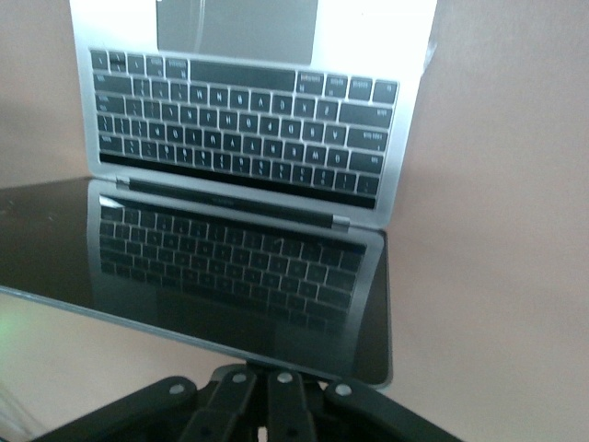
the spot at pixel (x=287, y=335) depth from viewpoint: 5.8 inches
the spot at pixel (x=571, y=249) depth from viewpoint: 11.3 inches
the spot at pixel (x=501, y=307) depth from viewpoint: 12.4 inches
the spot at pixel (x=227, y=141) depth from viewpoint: 12.4 inches
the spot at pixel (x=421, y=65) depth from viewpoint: 10.3 inches
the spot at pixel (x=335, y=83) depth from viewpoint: 11.0 inches
